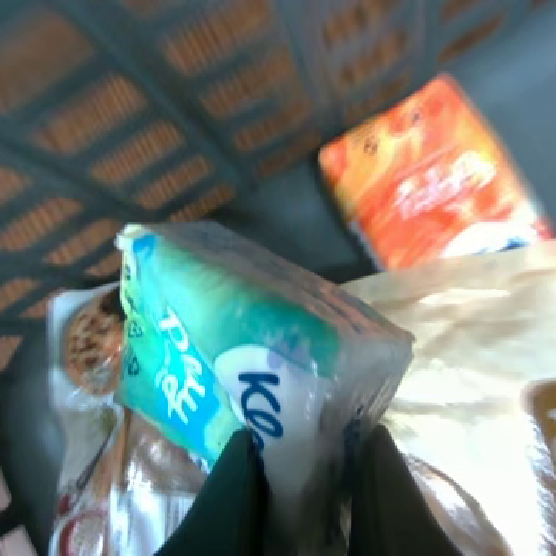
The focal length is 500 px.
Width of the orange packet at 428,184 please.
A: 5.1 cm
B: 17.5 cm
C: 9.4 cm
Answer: A
